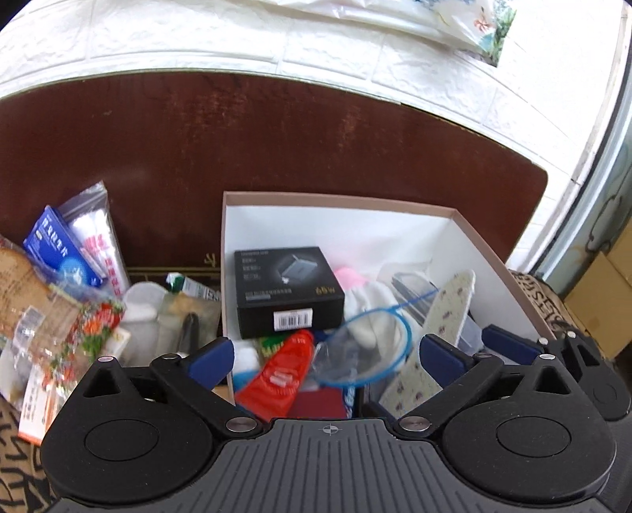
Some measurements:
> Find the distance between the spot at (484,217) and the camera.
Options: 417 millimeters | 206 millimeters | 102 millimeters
417 millimeters
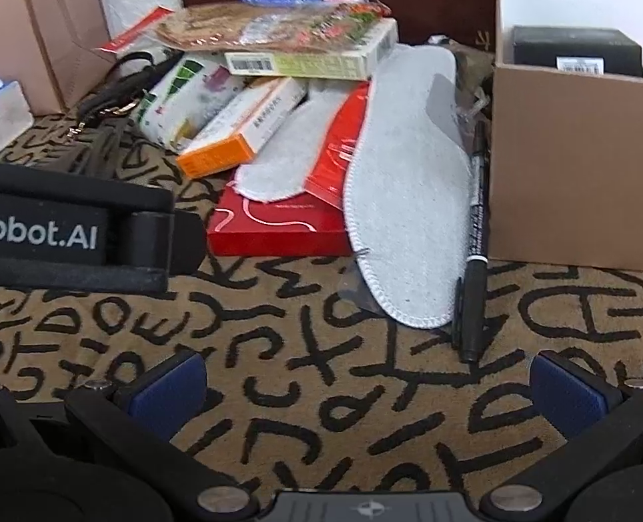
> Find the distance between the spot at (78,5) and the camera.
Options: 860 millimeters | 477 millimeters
477 millimeters
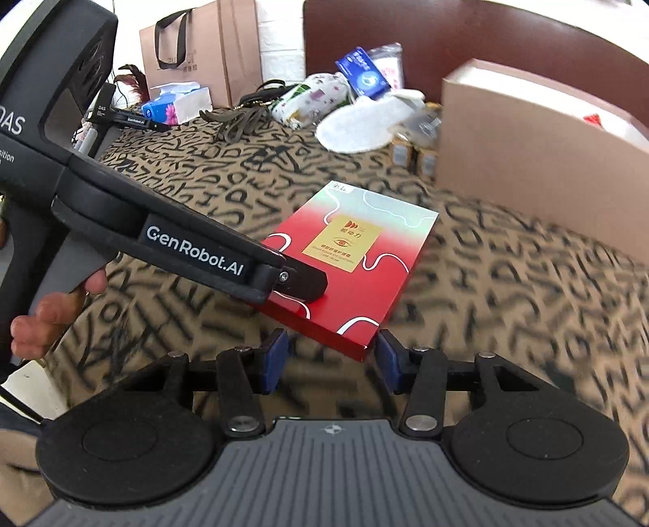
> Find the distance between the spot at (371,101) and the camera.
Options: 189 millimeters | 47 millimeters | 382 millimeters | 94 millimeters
382 millimeters
